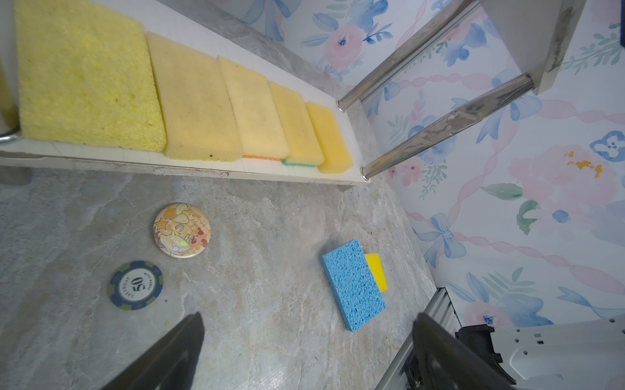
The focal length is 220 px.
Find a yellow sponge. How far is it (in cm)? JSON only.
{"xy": [339, 163], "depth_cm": 35.5}
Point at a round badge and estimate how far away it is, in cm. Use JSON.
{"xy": [181, 228], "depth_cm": 23.8}
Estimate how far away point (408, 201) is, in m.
0.803
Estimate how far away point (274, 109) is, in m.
0.293
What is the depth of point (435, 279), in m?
0.753
